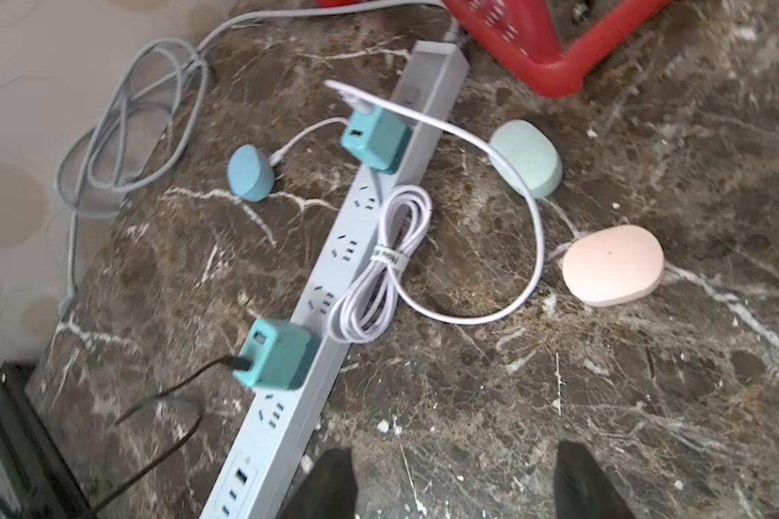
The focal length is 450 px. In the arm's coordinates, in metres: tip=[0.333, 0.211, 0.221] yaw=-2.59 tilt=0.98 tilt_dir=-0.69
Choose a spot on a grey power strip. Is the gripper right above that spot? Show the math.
Grey power strip: at (268, 449)
Where the gripper would land: (611, 454)
Offset right in the picture ≈ -0.238 m
Offset up in the picture ≈ 0.000 m
Picture right, in the arm's axes = (cos(yaw), sin(yaw)) = (cos(-2.59), sin(-2.59)) = (-0.852, -0.524)
Picture up, in the arm's axes = (-sin(yaw), cos(yaw)) = (0.524, -0.852)
Move = offset right · picture right + offset up · picture up = -0.238 · (-0.852, -0.524) + 0.000 · (0.524, -0.852) = (0.203, 0.125) m
New position = tip + move = (0.333, 0.211) + (0.203, 0.125) = (0.536, 0.336) m
Distance to move = √(0.203² + 0.125²) = 0.238 m
Lined up (within 0.02 m)? 0.238 ≥ 0.02, so no
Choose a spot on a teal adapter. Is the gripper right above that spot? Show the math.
Teal adapter: at (281, 344)
Where the gripper would land: (611, 454)
Offset right in the picture ≈ -0.200 m
Offset up in the picture ≈ 0.061 m
Picture right, in the arm's axes = (cos(yaw), sin(yaw)) = (cos(-2.59), sin(-2.59)) = (-0.852, -0.524)
Picture up, in the arm's axes = (-sin(yaw), cos(yaw)) = (0.524, -0.852)
Move = offset right · picture right + offset up · picture up = -0.200 · (-0.852, -0.524) + 0.061 · (0.524, -0.852) = (0.202, 0.053) m
New position = tip + move = (0.333, 0.211) + (0.202, 0.053) = (0.535, 0.264) m
Distance to move = √(0.202² + 0.053²) = 0.209 m
Lined up (within 0.02 m)? 0.209 ≥ 0.02, so no
